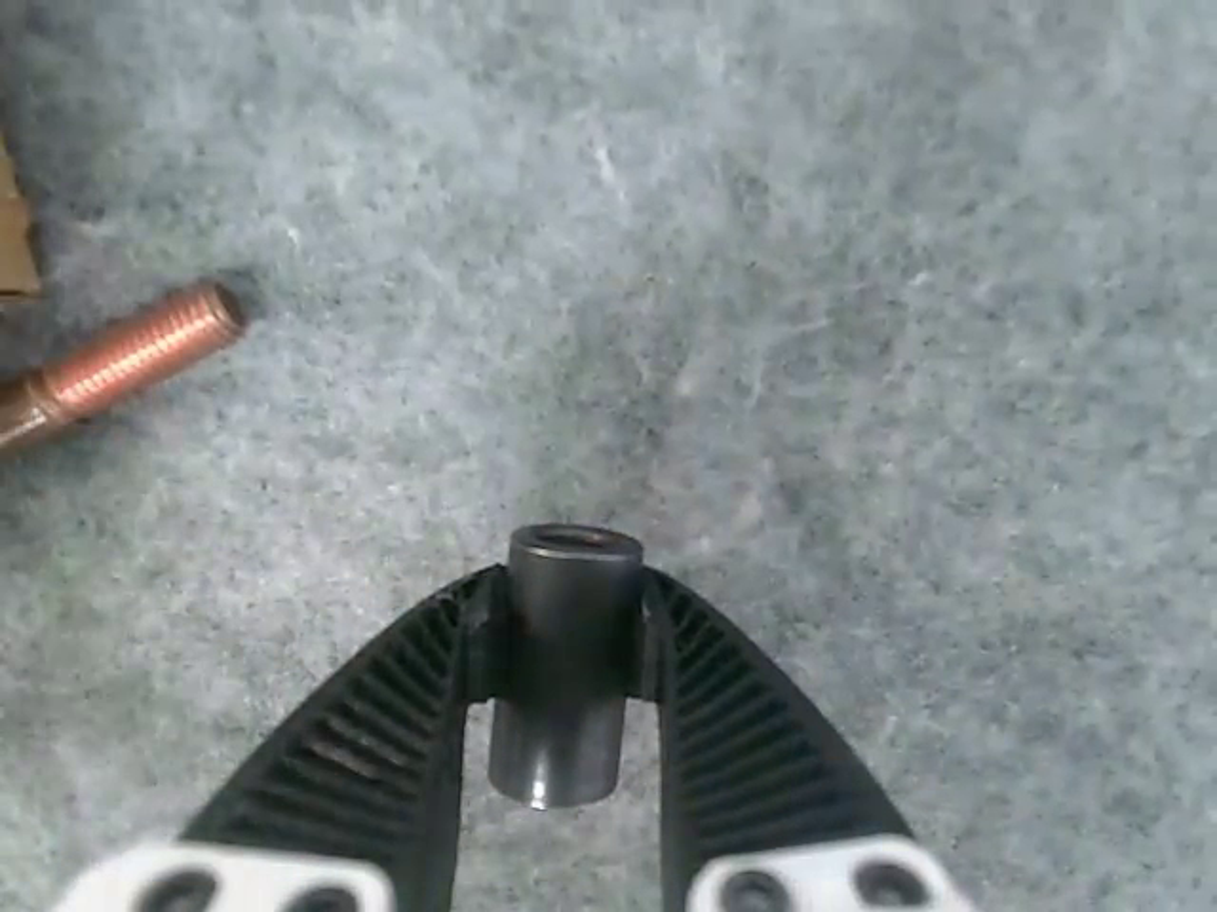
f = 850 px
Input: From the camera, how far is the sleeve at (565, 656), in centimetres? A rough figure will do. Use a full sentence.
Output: From the lens, the sleeve at (565, 656) is about 12 cm away.
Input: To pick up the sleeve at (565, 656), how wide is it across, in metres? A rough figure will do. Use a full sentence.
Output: A grasp on the sleeve at (565, 656) requires a jaw opening of about 0.02 m.
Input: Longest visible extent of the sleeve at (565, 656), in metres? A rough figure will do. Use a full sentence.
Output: Judging from the image, the sleeve at (565, 656) is about 0.04 m long.
